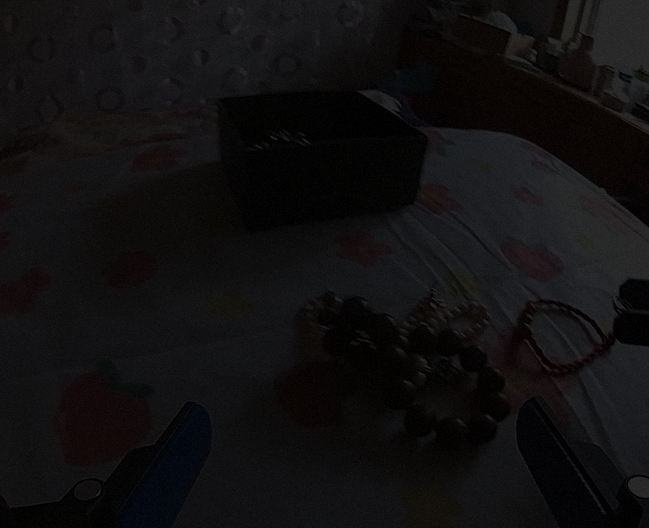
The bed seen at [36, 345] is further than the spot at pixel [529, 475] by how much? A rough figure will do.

36 mm

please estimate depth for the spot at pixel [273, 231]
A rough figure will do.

262 mm

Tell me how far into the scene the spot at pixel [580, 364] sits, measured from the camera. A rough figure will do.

183 mm

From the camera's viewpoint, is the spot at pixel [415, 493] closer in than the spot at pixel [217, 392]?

Yes

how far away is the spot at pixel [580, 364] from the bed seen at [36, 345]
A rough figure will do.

292 mm

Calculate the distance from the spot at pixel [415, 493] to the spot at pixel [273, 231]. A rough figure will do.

181 mm

